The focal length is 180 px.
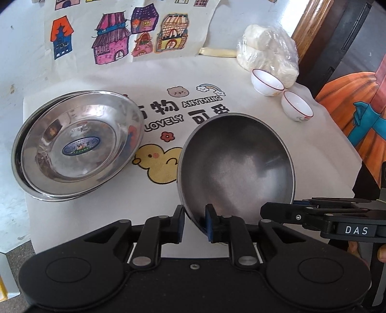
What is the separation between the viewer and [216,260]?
0.060 m

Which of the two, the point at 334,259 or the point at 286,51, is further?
the point at 286,51

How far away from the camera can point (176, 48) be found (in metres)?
0.369

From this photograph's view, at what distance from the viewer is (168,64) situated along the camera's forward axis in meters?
0.354

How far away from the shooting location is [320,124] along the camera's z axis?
40.9cm

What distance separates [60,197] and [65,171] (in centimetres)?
4.9

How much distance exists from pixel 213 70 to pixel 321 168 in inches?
12.88

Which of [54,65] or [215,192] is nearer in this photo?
[215,192]

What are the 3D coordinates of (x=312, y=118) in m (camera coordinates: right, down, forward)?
(0.323, -0.131, 0.408)

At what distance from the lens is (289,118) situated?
36.6 centimetres

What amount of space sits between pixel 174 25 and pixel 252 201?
391 mm

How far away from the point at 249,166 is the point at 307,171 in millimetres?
172

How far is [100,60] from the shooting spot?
0.922ft

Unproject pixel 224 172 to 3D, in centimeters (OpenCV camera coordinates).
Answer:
(2.9, 0.6, 17.7)

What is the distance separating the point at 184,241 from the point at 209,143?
0.329 ft

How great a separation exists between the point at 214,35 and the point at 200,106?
0.278 metres

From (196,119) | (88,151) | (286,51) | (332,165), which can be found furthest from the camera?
(286,51)

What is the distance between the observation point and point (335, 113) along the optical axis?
0.633 meters

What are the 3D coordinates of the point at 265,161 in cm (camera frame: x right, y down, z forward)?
(7.7, -0.5, 18.7)

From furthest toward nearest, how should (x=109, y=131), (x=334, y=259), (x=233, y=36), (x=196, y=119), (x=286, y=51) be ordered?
(x=233, y=36), (x=286, y=51), (x=196, y=119), (x=109, y=131), (x=334, y=259)

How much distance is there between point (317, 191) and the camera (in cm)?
26.2

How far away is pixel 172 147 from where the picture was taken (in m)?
0.233

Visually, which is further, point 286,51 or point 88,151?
point 286,51
